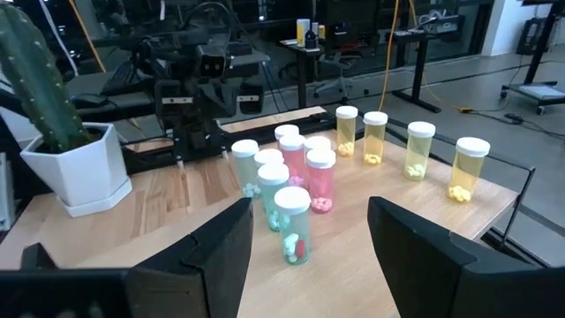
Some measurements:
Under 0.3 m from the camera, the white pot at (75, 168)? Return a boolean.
False

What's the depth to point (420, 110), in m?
Estimated at 3.04 m.

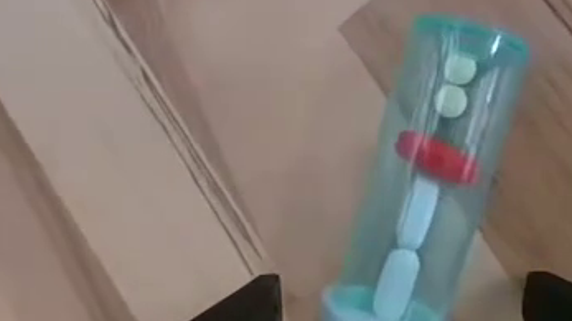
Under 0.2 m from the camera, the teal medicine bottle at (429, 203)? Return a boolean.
True

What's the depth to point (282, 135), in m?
Estimated at 0.12 m.

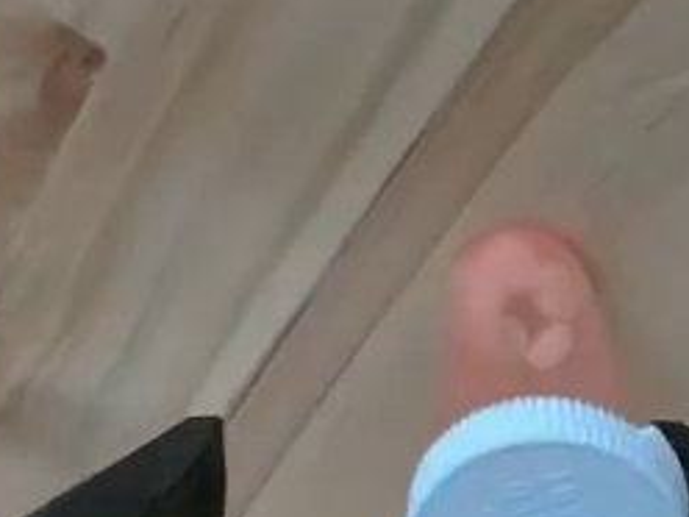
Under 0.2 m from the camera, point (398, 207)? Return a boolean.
True

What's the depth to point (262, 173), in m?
Estimated at 0.13 m.

